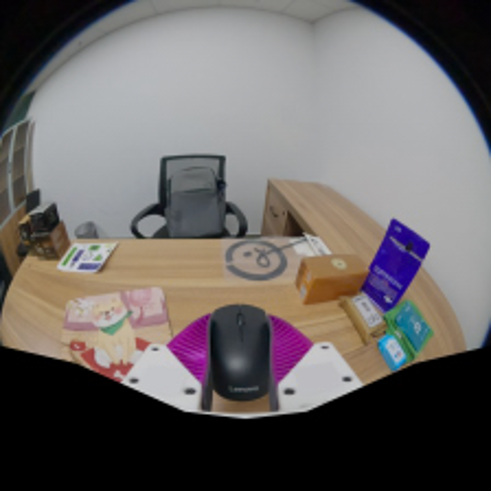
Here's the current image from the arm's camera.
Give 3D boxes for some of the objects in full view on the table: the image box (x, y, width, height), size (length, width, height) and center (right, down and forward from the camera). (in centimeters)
- brown cardboard box: [340, 294, 46, 50]; [11.8, 7.1, 3.4]; [24.5, 15.1, 32.3] cm

